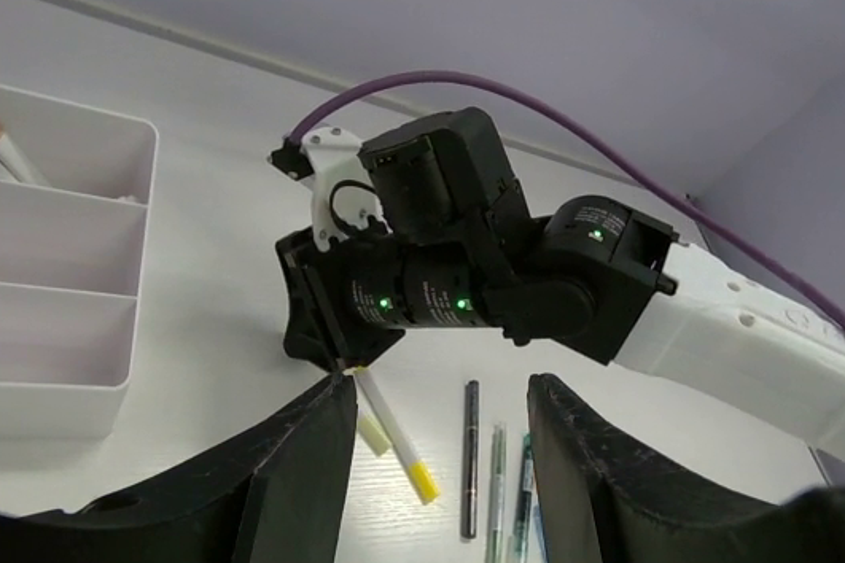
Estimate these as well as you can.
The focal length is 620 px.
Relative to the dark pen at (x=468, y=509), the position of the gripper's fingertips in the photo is higher.
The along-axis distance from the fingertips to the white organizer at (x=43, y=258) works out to 17.9 centimetres.
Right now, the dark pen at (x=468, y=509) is 36.6 centimetres from the gripper tips.
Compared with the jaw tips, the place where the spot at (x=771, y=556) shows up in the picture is lower.
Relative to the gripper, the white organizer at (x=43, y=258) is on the left.
